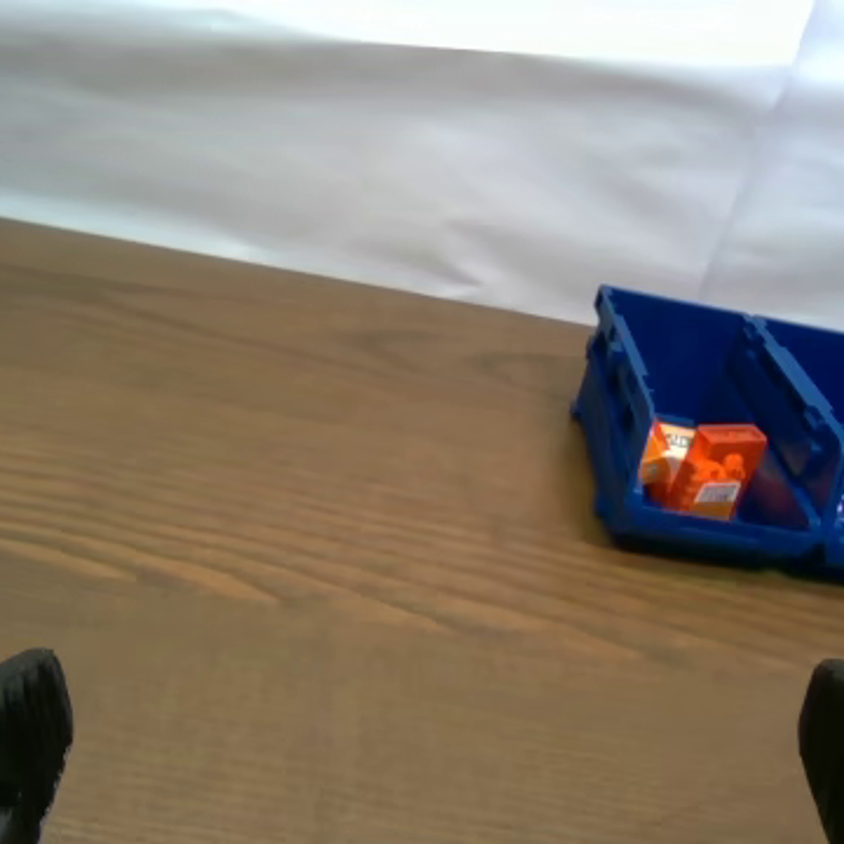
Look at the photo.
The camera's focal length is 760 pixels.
Prompt: Find the distance between the orange box at (720, 467) and the camera. Measure in centimetres. Number only.
Response: 38.0

